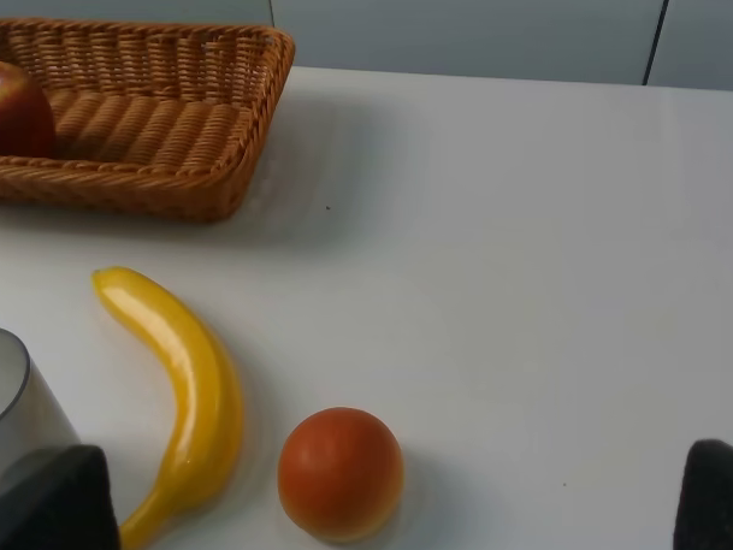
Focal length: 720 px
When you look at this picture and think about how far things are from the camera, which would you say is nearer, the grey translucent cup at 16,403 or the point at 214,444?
grey translucent cup at 16,403
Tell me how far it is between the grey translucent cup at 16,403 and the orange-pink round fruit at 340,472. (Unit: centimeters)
15
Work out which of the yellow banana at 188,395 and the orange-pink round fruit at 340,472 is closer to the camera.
orange-pink round fruit
